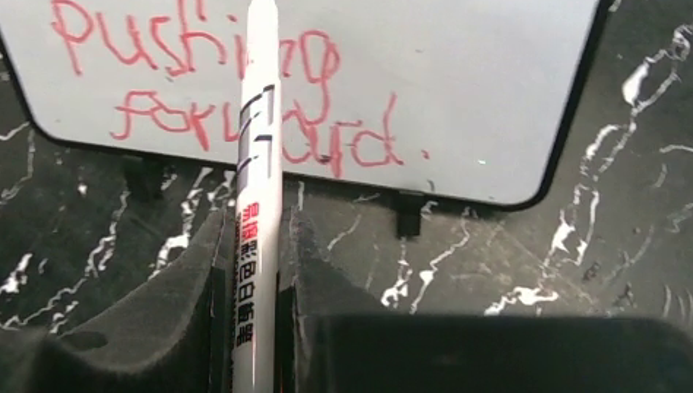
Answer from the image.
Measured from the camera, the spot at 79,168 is 39.3 cm away.
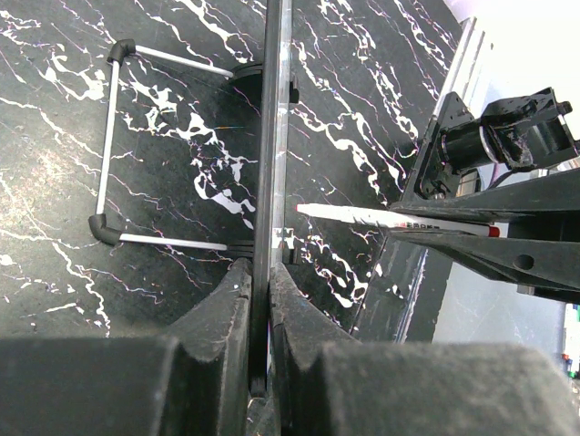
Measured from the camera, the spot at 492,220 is 23.9 cm away.
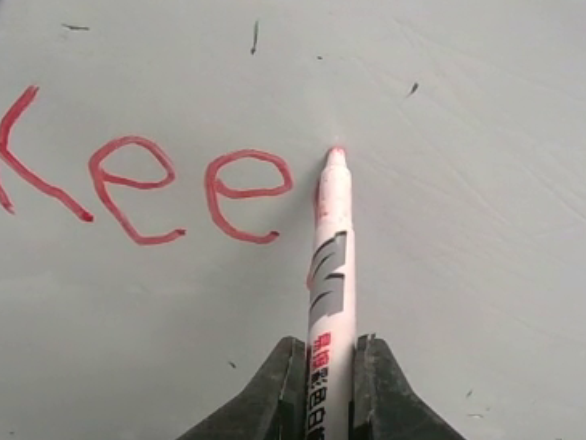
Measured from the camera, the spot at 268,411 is 9.9 cm away.
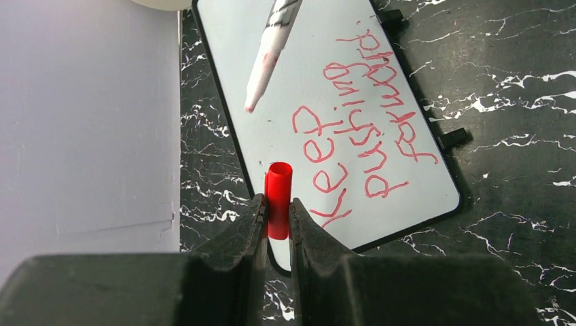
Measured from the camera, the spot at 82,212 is 58.3 cm away.
